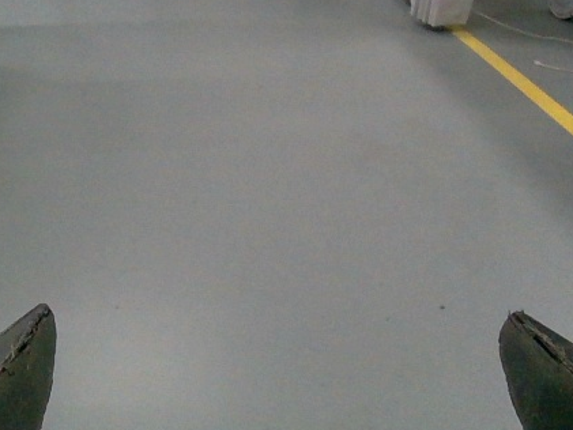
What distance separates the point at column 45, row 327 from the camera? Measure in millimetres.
90
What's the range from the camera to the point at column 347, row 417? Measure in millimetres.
718
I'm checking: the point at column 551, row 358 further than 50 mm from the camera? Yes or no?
yes
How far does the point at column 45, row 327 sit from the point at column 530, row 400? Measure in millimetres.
83
